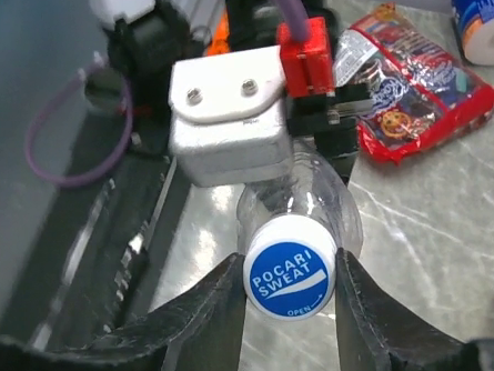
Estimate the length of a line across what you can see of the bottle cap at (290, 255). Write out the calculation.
Physical span ≈ 3.3 cm
Opposite edges: (286, 319), (293, 214)
Span in pixels = sqrt((293 - 286)^2 + (319 - 214)^2) = 105 px
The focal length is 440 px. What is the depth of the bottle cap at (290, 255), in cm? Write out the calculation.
Depth = focal length * physical span / span in pixels = 440 * 3.3 / 105 = 13.8 cm
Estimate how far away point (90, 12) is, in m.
0.64
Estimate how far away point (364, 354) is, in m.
0.07
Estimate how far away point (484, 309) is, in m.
0.50
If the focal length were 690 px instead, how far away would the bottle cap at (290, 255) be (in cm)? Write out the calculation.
Depth = focal length * physical span / span in pixels = 690 * 3.3 / 105 = 21.7 cm
